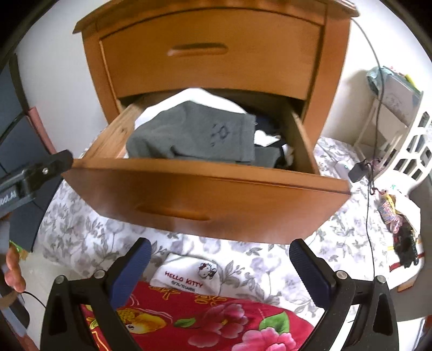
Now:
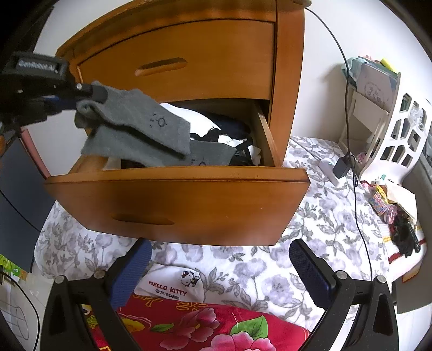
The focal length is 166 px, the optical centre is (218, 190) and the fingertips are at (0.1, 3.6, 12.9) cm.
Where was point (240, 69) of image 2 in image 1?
[282, 66]
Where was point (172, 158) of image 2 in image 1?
[209, 150]
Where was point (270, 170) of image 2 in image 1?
[314, 178]
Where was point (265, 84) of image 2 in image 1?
[305, 85]
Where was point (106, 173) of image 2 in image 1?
[138, 161]
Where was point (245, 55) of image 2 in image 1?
[289, 53]
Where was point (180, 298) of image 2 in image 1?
[196, 291]
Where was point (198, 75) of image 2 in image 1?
[238, 64]
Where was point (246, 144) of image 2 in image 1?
[281, 143]
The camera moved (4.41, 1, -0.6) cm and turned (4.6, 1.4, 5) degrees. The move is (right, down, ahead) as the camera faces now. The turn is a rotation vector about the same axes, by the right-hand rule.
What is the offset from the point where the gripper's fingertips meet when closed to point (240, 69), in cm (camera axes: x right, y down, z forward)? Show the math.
Match in image 1: (282, 66)
Lens distortion: too large to triangulate
Depth by eye ≈ 21.8 cm
Right of the camera ≈ 3.6 cm
Down from the camera ≈ -19.8 cm
Offset = (right, down, depth) - fingertips = (3.6, -19.8, 21.8) - (0.1, 3.6, 12.9) = (3.5, -23.4, 8.9) cm
Between the fingers? no
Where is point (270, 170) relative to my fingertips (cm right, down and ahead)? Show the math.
Match in image 1: (314, 178)
Lens distortion: too large to triangulate
Depth by eye ≈ 13.9 cm
Right of the camera = (x - centre x) × depth / focal length = (270 - 218) × 13.9 / 166 = 4.4 cm
Down from the camera = (y - centre y) × depth / focal length = (170 - 190) × 13.9 / 166 = -1.7 cm
Offset = (right, down, depth) - fingertips = (4.4, -1.7, 13.9) - (0.1, 3.6, 12.9) = (4.3, -5.3, 1.0) cm
Between the fingers? no
